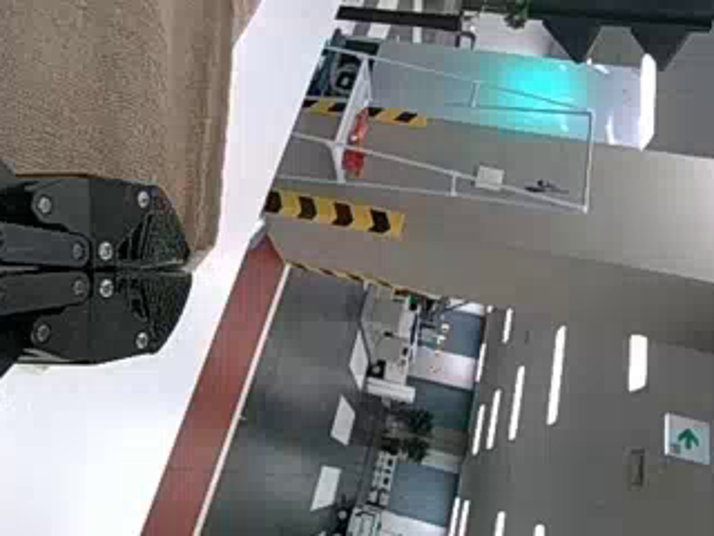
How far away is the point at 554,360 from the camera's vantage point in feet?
21.27

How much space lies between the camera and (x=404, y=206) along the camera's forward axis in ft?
7.75

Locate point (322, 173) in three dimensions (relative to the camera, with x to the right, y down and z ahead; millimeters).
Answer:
(-175, -480, 2449)

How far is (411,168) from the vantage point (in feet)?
8.04

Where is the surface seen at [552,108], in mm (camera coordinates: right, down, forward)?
(998, -817, 2472)

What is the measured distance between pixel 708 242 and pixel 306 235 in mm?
1909

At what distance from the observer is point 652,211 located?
222.6 cm

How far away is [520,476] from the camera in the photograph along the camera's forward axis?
703.9cm

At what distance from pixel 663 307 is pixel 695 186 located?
591mm

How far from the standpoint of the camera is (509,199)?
2.32 metres

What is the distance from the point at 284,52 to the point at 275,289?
8.862ft

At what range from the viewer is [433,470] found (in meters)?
13.15

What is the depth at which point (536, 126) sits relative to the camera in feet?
8.24

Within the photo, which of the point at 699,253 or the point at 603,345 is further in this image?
the point at 603,345

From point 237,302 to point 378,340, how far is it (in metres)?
6.16

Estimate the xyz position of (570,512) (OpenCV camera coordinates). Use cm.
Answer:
(210.0, 241.0, 476.4)

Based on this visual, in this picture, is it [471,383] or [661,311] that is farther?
[471,383]

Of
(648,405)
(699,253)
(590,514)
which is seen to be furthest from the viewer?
(590,514)

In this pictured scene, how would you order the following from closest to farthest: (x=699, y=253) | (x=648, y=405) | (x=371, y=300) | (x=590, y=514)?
(x=699, y=253)
(x=648, y=405)
(x=590, y=514)
(x=371, y=300)

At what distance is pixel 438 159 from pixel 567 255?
0.78 m

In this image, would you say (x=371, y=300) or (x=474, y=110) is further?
(x=371, y=300)

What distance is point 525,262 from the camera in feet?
7.60

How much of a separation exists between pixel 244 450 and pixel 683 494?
2760mm
